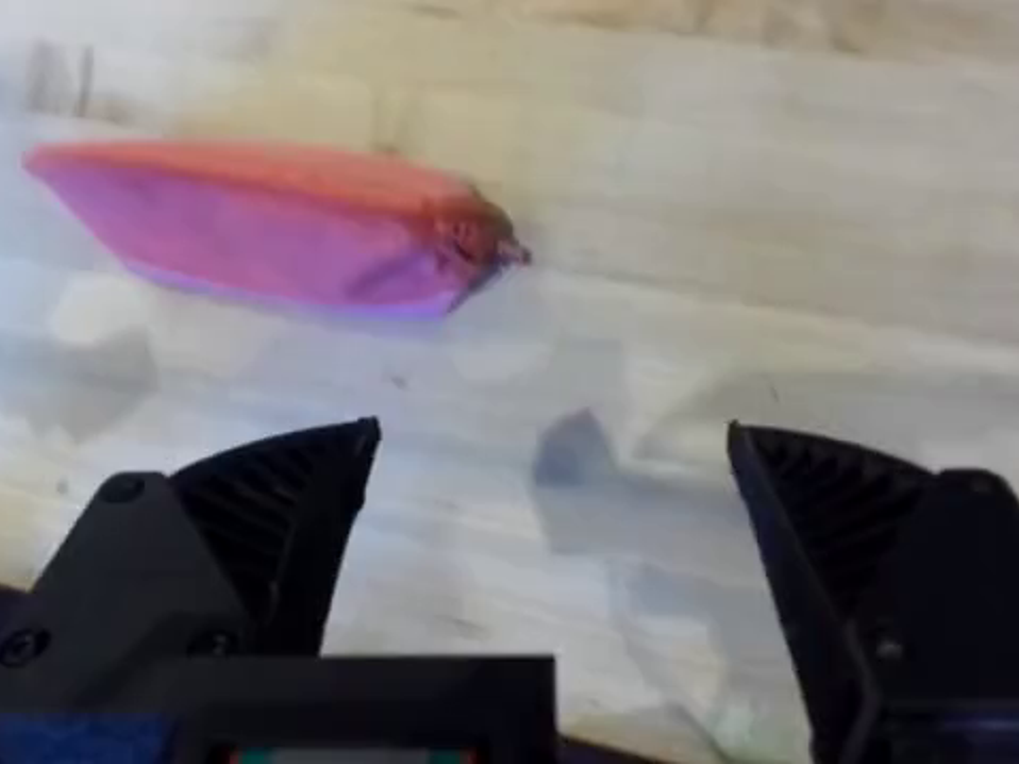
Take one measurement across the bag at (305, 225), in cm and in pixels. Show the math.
True size ≈ 23.5 cm
Edges: (56, 197), (523, 251)
Size in pixels = sqrt((523 - 56)^2 + (251 - 197)^2) = 470 px
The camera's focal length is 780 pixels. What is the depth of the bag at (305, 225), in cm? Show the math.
Depth = focal length * true size / size in pixels = 780 * 23.5 / 470 = 39.0 cm
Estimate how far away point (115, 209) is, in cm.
38.9
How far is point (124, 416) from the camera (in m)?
0.459
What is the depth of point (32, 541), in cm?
46.5
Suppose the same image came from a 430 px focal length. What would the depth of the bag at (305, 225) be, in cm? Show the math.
Depth = focal length * true size / size in pixels = 430 * 23.5 / 470 = 21.5 cm
